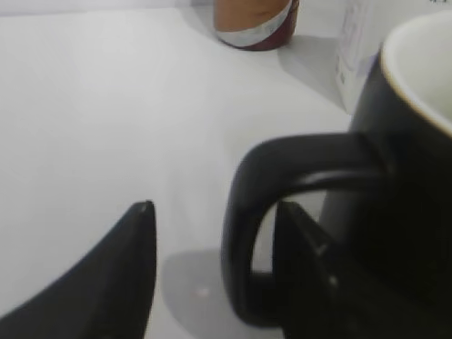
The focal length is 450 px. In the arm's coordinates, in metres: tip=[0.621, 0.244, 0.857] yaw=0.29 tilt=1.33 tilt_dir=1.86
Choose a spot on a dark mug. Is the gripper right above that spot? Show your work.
Dark mug: at (406, 179)
Spot straight below the gripper: (206, 309)
Error right in the picture ≈ 0.036 m
Error up in the picture ≈ -0.016 m (as if seen from straight overhead; perspective puts the point's pixel above the landing spot)
Picture right, in the arm's axes = (cos(yaw), sin(yaw)) = (cos(0.29), sin(0.29)) = (0.958, 0.286)
Picture up, in the arm's axes = (-sin(yaw), cos(yaw)) = (-0.286, 0.958)
Move = error right * picture right + error up * picture up = 0.036 * (0.958, 0.286) + (-0.016) * (-0.286, 0.958) = (0.039, -0.005) m
Goal = tip + move = (0.621, 0.244) + (0.039, -0.005) = (0.660, 0.239) m
Length of the move = sqrt(0.039^2 + (-0.005)^2) = 0.039 m
Lined up (within 0.02 m)? 0.039 >= 0.02, so no
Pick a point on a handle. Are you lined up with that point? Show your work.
Handle: at (283, 167)
Spot straight below the gripper: (206, 309)
Error right in the picture ≈ 0.014 m
Error up in the picture ≈ -0.006 m (as if seen from straight overhead; perspective puts the point's pixel above the landing spot)
Picture right, in the arm's axes = (cos(yaw), sin(yaw)) = (cos(0.29), sin(0.29)) = (0.958, 0.286)
Picture up, in the arm's axes = (-sin(yaw), cos(yaw)) = (-0.286, 0.958)
Move = error right * picture right + error up * picture up = 0.014 * (0.958, 0.286) + (-0.006) * (-0.286, 0.958) = (0.015, -0.002) m
Goal = tip + move = (0.621, 0.244) + (0.015, -0.002) = (0.636, 0.242) m
Length of the move = sqrt(0.015^2 + (-0.002)^2) = 0.015 m
Lined up (within 0.02 m)? 0.015 < 0.02, so yes
